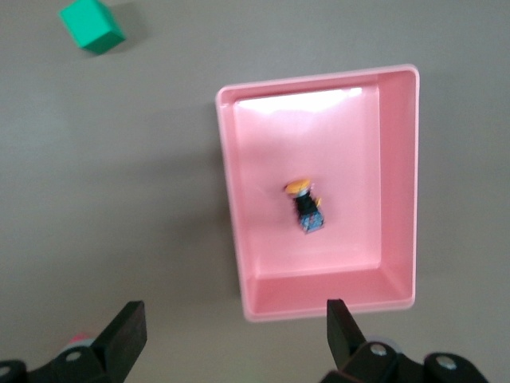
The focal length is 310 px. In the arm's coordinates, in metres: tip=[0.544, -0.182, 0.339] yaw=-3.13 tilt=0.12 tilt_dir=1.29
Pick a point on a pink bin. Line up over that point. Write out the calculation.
Pink bin: pixel (340, 131)
Spot straight below the gripper: (255, 181)
Offset right in the picture ≈ 0.130 m
Offset up in the picture ≈ 0.076 m
Picture right, in the arm's axes = (cos(yaw), sin(yaw)) = (cos(-3.13), sin(-3.13)) = (-1.000, -0.012)
Picture up, in the arm's axes = (-sin(yaw), cos(yaw)) = (0.012, -1.000)
Move = offset right × picture right + offset up × picture up = 0.130 × (-1.000, -0.012) + 0.076 × (0.012, -1.000) = (-0.129, -0.078) m
Target = tip + move = (0.544, -0.182) + (-0.129, -0.078) = (0.415, -0.260) m
Length of the move = √((-0.129)² + (-0.078)²) = 0.151 m
Lined up before moving (within 0.02 m)? 0.151 ≥ 0.02, so no
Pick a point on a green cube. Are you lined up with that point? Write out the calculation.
Green cube: pixel (89, 21)
Spot straight below the gripper: (255, 181)
Offset right in the picture ≈ -0.209 m
Offset up in the picture ≈ 0.221 m
Picture right, in the arm's axes = (cos(yaw), sin(yaw)) = (cos(-3.13), sin(-3.13)) = (-1.000, -0.012)
Picture up, in the arm's axes = (-sin(yaw), cos(yaw)) = (0.012, -1.000)
Move = offset right × picture right + offset up × picture up = -0.209 × (-1.000, -0.012) + 0.221 × (0.012, -1.000) = (0.212, -0.218) m
Target = tip + move = (0.544, -0.182) + (0.212, -0.218) = (0.756, -0.400) m
Length of the move = √(0.212² + (-0.218)²) = 0.304 m
Lined up (within 0.02 m)? 0.304 ≥ 0.02, so no
